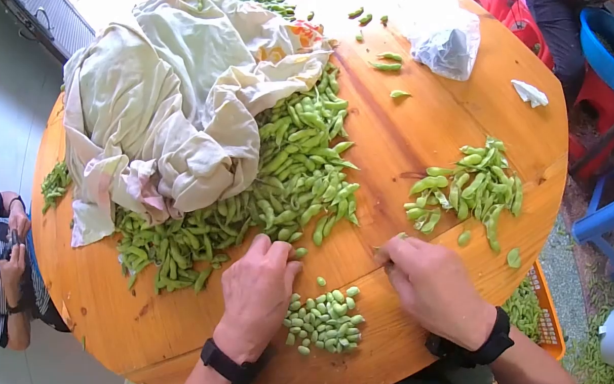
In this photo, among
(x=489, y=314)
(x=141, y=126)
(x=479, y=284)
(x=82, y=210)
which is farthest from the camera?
(x=82, y=210)

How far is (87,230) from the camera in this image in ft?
1.534

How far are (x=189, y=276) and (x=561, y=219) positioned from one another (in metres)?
1.401

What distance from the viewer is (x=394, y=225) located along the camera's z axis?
0.379m

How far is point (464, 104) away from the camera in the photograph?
0.429 meters

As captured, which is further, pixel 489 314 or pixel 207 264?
pixel 207 264

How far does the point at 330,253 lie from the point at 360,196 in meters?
0.085

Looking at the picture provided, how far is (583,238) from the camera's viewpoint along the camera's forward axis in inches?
37.59

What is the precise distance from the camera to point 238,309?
0.970ft

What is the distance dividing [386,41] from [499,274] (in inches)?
16.90

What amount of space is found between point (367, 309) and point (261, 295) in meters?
0.135

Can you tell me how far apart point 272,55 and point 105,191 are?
0.325 metres

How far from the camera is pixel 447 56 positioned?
0.405 m

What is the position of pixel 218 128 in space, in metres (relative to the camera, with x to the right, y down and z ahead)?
(-0.106, -0.077, 0.360)

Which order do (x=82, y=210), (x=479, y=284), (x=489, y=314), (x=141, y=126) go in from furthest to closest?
(x=82, y=210) > (x=141, y=126) > (x=479, y=284) > (x=489, y=314)

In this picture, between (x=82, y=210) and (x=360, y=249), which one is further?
(x=82, y=210)

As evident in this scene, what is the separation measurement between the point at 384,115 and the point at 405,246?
230 mm

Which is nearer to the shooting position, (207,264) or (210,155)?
(210,155)

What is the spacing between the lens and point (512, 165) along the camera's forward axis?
1.229 feet

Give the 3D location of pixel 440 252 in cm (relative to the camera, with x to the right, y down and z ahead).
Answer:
(12.9, 5.8, 28.0)

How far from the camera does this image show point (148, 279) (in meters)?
0.419

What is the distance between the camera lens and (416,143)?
1.366 ft

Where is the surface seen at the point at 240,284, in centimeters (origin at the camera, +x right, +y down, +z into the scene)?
(-6.9, 9.5, 30.7)
